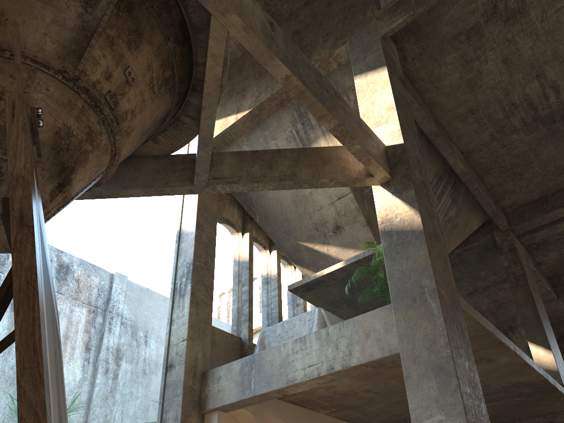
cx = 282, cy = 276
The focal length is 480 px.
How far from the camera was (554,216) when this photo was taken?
12.9 metres

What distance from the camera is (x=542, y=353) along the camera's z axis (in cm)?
1152

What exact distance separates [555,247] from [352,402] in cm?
952

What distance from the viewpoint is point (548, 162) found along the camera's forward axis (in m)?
11.9

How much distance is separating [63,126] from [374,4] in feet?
22.2

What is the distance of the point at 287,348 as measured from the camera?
7.46m

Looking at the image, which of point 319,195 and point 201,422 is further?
point 319,195

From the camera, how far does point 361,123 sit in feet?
21.9

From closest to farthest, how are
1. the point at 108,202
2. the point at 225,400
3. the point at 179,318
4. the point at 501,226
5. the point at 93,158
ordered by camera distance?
the point at 93,158
the point at 225,400
the point at 179,318
the point at 501,226
the point at 108,202

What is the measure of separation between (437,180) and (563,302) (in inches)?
373

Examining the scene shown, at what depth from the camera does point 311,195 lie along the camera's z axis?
10321mm

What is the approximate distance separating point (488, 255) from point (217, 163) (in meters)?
10.2

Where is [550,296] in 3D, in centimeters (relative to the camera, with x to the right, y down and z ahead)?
(926, 66, 1669)

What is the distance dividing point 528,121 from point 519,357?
19.0ft

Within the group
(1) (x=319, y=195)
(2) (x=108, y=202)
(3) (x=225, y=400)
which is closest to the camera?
(3) (x=225, y=400)

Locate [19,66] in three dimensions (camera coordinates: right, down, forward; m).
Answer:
(-0.58, -0.46, 1.07)

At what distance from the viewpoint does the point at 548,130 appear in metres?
11.0

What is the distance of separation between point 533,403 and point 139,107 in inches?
378

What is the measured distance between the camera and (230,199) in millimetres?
11392

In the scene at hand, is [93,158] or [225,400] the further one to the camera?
[225,400]

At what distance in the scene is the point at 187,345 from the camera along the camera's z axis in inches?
337

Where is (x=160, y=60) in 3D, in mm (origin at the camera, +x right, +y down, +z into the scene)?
(-1326, -2366, 5286)

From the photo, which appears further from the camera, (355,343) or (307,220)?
(307,220)
